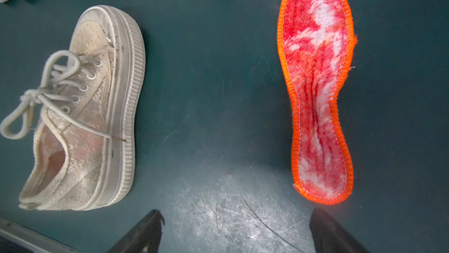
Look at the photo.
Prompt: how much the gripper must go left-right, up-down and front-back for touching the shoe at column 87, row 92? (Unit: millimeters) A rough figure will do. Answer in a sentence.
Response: Shift 177 mm to the left, 28 mm up and 134 mm forward.

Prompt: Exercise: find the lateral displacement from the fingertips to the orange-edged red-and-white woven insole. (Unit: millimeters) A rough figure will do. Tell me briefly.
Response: Just about 87 mm to the right.

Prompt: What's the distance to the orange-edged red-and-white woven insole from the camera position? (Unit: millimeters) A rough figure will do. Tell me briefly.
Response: 182 mm from the camera.

